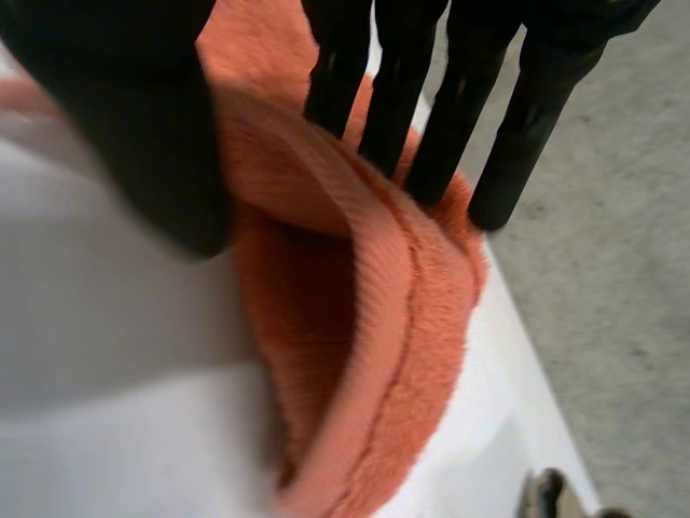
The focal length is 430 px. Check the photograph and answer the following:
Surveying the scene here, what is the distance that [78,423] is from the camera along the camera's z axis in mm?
107

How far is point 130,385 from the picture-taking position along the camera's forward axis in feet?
0.391

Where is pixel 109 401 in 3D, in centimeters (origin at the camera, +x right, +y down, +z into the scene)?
(-6.3, 4.0, 11.4)

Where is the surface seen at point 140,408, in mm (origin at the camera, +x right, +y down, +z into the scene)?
(-57, 43, 119)

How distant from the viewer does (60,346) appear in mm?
110

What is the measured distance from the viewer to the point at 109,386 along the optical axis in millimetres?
115

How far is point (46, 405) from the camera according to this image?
103 mm

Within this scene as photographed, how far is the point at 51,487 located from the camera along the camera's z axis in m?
0.098

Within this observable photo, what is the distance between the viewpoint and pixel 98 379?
114 mm

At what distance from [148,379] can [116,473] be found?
2.5 cm

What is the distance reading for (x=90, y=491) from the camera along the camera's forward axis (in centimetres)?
10.4

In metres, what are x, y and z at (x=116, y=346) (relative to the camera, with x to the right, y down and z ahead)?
(-0.064, 0.026, 0.120)

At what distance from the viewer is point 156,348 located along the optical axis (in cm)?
12.9
